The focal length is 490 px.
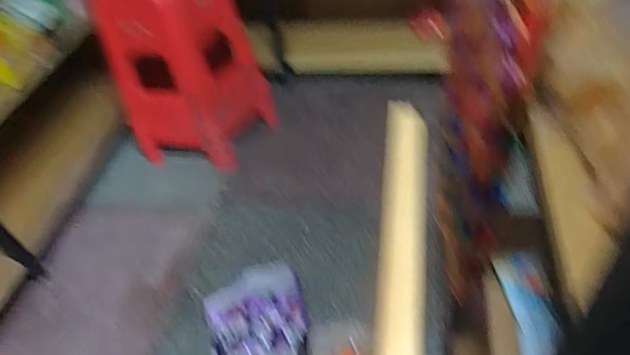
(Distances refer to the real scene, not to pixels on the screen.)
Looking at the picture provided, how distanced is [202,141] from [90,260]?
0.482m

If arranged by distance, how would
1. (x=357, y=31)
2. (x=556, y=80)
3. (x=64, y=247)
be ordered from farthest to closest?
1. (x=357, y=31)
2. (x=64, y=247)
3. (x=556, y=80)

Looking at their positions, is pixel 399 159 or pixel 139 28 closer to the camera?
pixel 399 159

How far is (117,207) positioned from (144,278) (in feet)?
1.004

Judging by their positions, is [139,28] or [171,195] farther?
[171,195]

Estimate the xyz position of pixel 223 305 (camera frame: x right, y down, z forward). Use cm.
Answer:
(-22.4, 31.5, 121.1)

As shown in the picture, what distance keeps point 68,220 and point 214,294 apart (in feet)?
2.172

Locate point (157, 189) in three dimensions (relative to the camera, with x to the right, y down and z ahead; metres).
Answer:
(-0.513, 0.041, 1.643)

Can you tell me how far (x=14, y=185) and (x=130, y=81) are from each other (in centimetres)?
50.9

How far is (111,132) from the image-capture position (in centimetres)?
154.9

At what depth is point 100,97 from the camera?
1.464 metres

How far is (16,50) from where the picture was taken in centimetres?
123.2

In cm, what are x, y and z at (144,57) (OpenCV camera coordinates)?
(-47.2, -33.1, 139.9)

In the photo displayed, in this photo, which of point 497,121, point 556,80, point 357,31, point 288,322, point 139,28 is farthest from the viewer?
point 357,31

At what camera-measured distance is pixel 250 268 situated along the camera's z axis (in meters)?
1.219

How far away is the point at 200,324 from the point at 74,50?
2.619 ft

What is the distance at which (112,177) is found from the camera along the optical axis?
161.6 centimetres

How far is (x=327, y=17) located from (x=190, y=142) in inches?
25.95

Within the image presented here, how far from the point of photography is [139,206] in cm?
162.0

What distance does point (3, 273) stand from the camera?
4.300ft

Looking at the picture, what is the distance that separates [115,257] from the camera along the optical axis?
1508mm

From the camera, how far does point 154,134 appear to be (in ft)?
5.077

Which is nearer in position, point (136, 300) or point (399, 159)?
point (399, 159)
